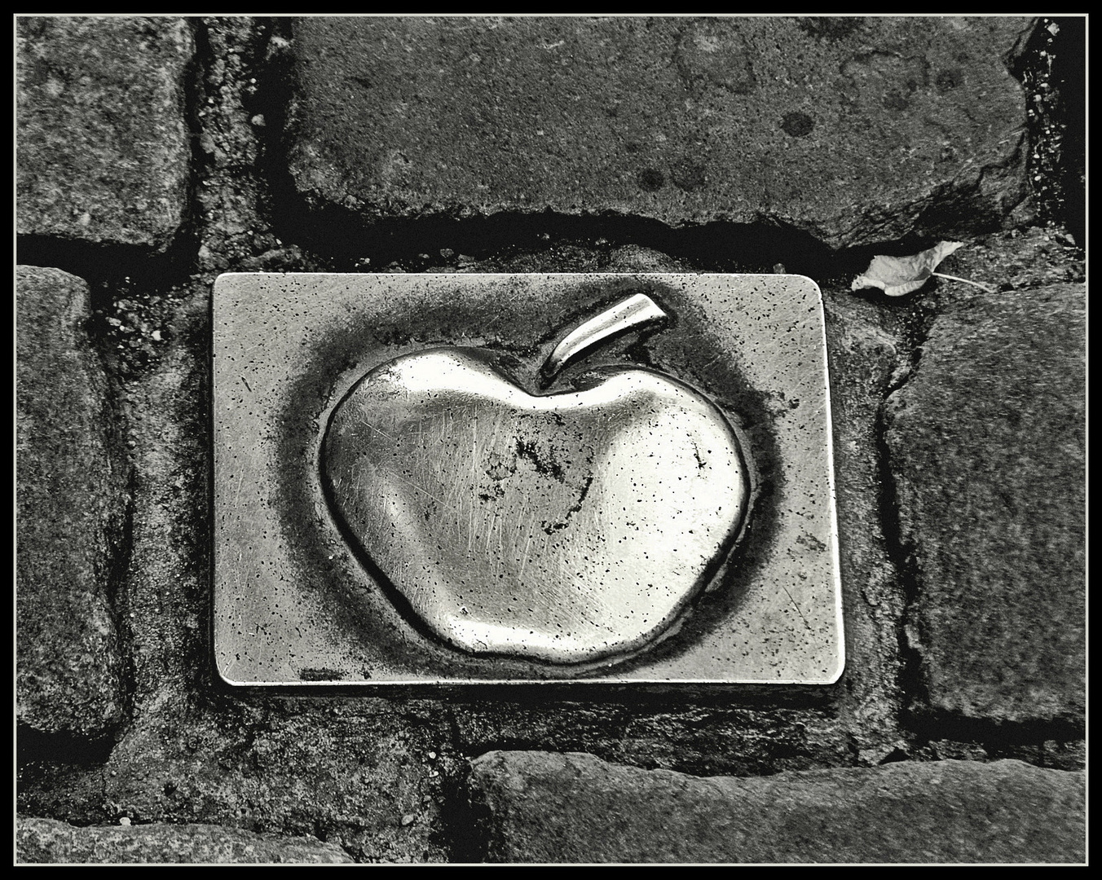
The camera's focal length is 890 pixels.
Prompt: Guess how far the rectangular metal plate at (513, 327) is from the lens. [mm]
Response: 231

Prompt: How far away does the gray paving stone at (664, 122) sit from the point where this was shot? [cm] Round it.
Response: 24

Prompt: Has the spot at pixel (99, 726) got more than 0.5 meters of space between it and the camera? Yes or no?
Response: No.

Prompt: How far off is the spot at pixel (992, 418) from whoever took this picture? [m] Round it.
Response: 0.23

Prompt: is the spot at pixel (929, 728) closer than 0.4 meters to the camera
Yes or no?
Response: Yes.

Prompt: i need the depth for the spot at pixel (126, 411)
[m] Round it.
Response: 0.23

